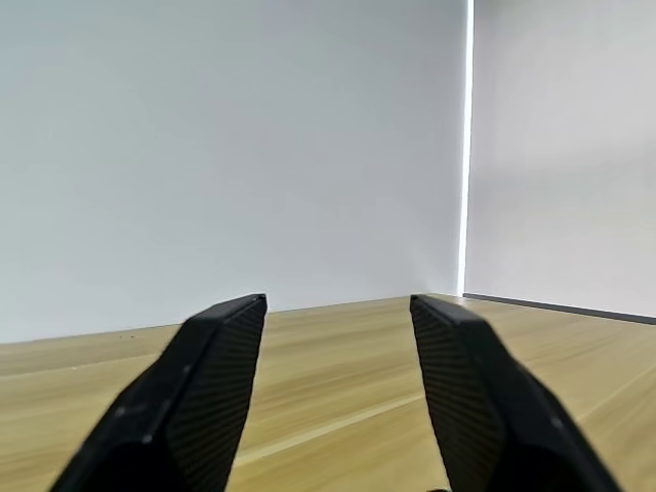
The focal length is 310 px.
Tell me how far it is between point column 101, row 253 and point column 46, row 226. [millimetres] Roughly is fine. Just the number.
85
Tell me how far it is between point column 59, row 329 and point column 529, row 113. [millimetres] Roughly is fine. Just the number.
1059
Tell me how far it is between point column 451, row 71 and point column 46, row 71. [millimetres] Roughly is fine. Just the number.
844
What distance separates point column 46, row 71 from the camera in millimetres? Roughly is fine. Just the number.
465
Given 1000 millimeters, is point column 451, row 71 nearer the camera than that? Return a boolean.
true
